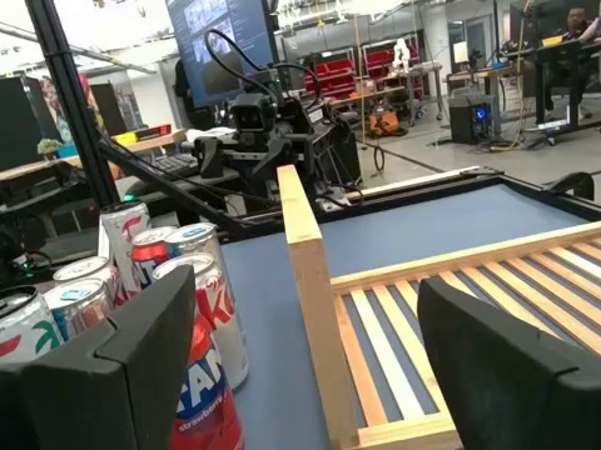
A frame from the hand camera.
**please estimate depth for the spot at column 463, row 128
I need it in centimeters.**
453 cm

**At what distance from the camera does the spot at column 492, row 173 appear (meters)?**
0.83 m

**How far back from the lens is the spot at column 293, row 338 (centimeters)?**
42 cm

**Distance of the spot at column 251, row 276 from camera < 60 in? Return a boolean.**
true

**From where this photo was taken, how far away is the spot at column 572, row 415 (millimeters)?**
63 mm

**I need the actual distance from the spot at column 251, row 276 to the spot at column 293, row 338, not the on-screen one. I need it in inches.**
8 in

